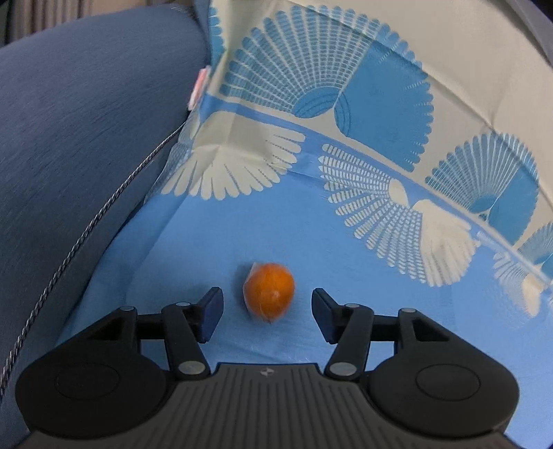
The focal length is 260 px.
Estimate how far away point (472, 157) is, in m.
0.271
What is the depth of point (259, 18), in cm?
21.2
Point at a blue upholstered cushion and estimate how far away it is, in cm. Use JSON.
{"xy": [69, 138], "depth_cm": 11.2}
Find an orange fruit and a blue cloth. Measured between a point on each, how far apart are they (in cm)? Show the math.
Orange fruit: pixel (270, 292), depth ~ 17.2 cm
Blue cloth: pixel (207, 242), depth ~ 22.1 cm
Offset in the image plane ~ 6.3 cm
Depth offset = 22.1 - 17.2 = 4.9 cm
Distance = sqrt(offset in the image plane**2 + depth offset**2) = sqrt(6.3**2 + 4.9**2) = 8.0 cm
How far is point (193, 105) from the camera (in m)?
0.257
